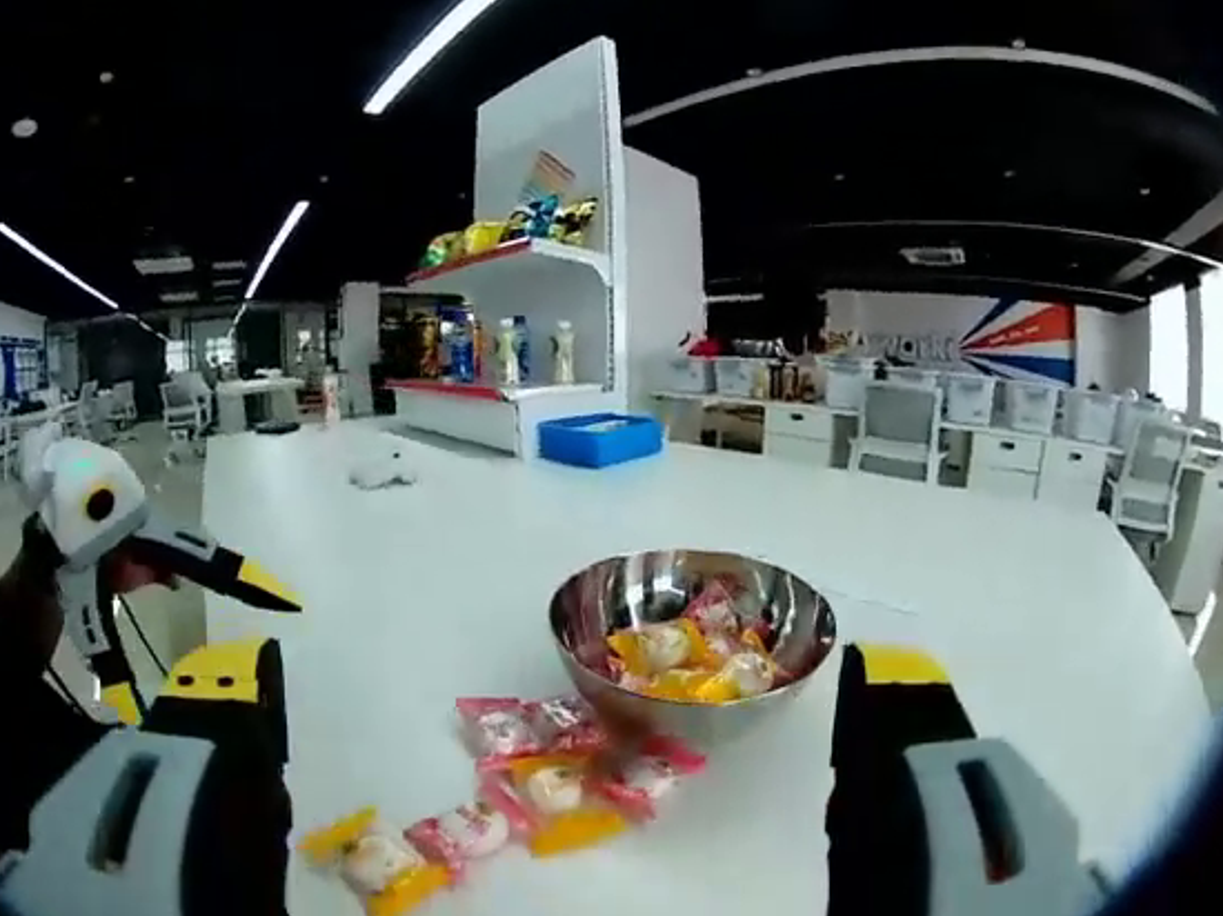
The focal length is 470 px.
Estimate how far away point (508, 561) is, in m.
0.578
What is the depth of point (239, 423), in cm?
507.6
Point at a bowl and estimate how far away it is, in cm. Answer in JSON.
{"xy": [648, 588], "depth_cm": 37.2}
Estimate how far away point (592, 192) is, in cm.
128.1
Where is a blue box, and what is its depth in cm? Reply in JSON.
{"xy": [568, 439], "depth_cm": 107.6}
